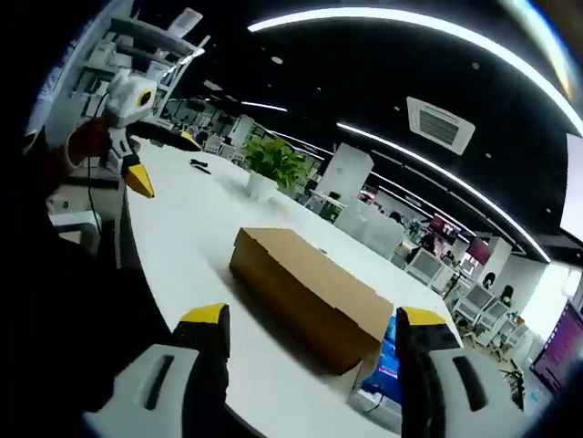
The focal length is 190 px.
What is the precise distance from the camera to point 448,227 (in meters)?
2.76

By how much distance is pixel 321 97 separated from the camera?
3.32 metres

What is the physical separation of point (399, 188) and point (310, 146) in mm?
2841

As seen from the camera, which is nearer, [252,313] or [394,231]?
[252,313]

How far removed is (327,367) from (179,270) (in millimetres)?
287

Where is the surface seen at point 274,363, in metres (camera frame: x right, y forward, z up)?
(-0.041, 0.205, -0.188)

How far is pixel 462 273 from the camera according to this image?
2.52 meters

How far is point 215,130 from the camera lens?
15.836 ft

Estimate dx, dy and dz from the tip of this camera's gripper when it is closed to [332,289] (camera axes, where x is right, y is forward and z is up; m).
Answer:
(0.030, 0.156, -0.047)

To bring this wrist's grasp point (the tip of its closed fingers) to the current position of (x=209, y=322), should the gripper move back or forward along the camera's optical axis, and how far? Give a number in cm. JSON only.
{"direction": "back", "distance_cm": 4.6}

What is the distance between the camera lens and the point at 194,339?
6.6 cm

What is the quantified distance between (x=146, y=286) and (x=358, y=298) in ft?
1.10

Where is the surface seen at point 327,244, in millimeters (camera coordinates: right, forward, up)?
(98, 843, -92)

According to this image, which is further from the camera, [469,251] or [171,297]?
[469,251]

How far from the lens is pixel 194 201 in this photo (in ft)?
1.80

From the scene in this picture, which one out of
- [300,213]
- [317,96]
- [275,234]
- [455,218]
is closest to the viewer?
[275,234]

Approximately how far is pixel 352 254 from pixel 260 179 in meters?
0.56

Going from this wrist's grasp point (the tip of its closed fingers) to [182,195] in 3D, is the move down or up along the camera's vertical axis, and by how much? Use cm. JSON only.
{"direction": "up", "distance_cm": 14.6}

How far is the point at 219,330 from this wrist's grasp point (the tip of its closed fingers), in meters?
0.07

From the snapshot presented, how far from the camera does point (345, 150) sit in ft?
17.76

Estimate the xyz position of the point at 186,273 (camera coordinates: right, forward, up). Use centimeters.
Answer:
(-20.3, 27.4, -8.5)

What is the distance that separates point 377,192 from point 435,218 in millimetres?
2359

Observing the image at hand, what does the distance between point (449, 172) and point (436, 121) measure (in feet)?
6.10

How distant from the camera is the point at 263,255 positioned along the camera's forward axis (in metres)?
0.30

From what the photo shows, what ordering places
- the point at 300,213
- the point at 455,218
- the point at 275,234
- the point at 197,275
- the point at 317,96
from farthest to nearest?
the point at 455,218, the point at 317,96, the point at 300,213, the point at 275,234, the point at 197,275

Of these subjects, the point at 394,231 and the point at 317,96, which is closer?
the point at 394,231

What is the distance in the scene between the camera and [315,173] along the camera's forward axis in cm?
583.3
